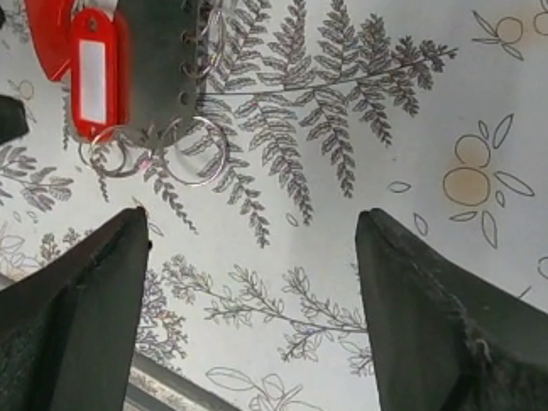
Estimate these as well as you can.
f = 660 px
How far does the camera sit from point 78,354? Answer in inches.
~3.7in

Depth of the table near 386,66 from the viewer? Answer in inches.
~7.3in

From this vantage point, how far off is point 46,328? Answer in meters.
~0.085m

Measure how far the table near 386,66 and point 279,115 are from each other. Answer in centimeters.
~3.9cm

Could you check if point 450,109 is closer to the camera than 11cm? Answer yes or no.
No

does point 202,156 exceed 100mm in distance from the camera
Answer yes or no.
Yes

